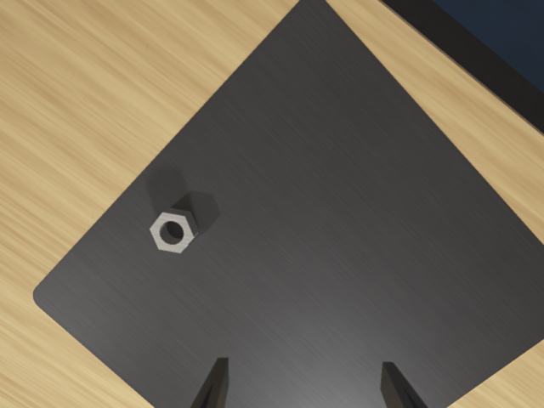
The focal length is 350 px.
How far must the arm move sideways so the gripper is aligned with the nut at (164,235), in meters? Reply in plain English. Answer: The side offset from the fingertips to the nut at (164,235) works out to 0.088 meters left.
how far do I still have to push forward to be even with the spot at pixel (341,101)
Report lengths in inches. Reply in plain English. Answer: Moving straight along its axis, the tool tip reaches the level of the spot at pixel (341,101) after 4.5 inches.
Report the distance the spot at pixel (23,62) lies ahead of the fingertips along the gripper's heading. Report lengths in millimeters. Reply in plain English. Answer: Along where the gripper points, the separation between its tips and the spot at pixel (23,62) is 122 millimeters.
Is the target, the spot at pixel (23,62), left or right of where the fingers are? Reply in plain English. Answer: With the gripper as reference, the spot at pixel (23,62) sits to the left.
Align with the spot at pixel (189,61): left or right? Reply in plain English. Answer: For alignment with the spot at pixel (189,61), the direction of travel is left.
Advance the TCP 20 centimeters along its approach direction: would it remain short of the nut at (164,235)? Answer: no
